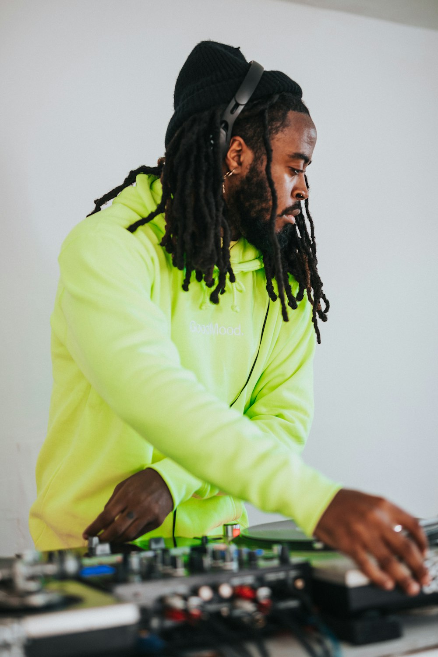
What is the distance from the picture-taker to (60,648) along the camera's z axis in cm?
54

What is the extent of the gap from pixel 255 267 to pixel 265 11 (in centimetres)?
117

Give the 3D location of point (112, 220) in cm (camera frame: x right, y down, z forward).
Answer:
(-19, -19, 116)

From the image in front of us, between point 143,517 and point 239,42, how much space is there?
1.60m

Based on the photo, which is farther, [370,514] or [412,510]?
[412,510]

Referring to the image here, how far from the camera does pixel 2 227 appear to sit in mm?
1728

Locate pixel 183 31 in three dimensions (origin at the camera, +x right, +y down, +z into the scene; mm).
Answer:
(-108, -901, 2004)

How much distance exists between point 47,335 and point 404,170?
4.45ft

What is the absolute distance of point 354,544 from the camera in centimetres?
68

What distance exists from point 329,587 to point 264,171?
0.85 metres

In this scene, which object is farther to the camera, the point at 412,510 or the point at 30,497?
the point at 412,510

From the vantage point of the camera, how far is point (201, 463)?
797 mm

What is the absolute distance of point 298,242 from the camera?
1475mm

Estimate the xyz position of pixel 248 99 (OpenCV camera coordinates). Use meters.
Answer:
(0.06, -0.44, 1.28)

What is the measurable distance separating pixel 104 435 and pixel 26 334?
0.65m

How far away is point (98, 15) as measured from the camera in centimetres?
189

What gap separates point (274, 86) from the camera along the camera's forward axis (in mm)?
1300

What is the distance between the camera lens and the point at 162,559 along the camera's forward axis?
731 mm

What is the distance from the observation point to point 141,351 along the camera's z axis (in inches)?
35.0

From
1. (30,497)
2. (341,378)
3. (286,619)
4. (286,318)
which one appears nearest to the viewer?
(286,619)

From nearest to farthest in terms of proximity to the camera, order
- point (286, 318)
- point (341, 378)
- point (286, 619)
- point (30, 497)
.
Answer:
1. point (286, 619)
2. point (286, 318)
3. point (30, 497)
4. point (341, 378)

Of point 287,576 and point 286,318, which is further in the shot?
point 286,318

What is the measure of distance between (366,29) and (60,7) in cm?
106
